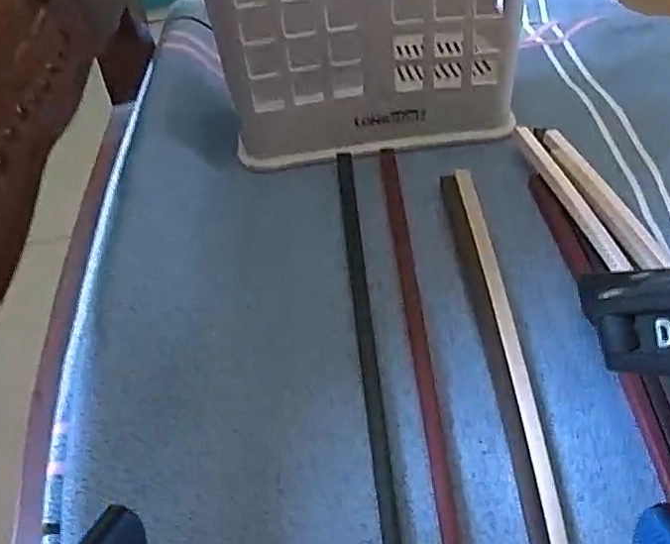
Less than 4 inches between the lens and pixel (571,337)?
Answer: No
which of pixel (354,388) and pixel (447,64) does the camera see from farther away
Answer: Pixel (447,64)
Pixel (354,388) and pixel (135,480): distance? No need to be exact.
Answer: 3 inches
Between pixel (488,248) and pixel (135,480), which is at greater depth?
Answer: Pixel (488,248)
What's the distance to pixel (157,1) from the camera position? No need to be exact.
Answer: 59 inches
Find the depth of pixel (454,205). No need to be exact.
Answer: 10 inches
Find the distance between pixel (157,1) and pixel (571,337). No need to be exact.
Answer: 64 inches
